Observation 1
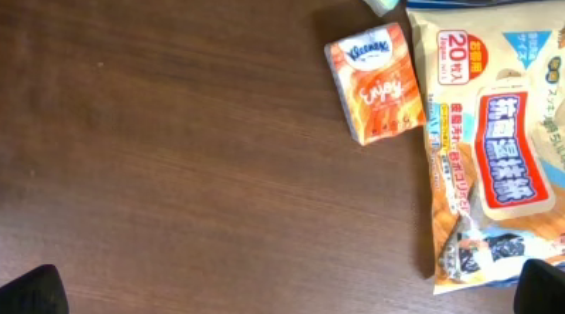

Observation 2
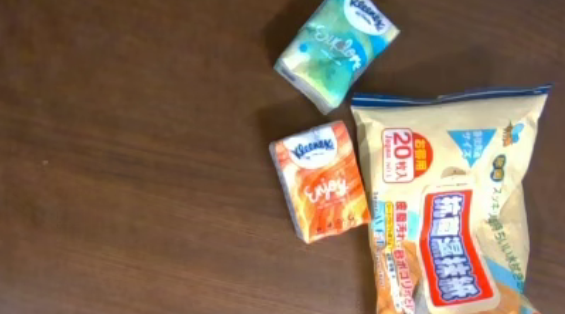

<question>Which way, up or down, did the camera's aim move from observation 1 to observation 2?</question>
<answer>Up.</answer>
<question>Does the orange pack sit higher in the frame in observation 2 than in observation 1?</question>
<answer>No.</answer>
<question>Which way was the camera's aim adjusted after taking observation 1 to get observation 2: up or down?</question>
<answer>Up.</answer>
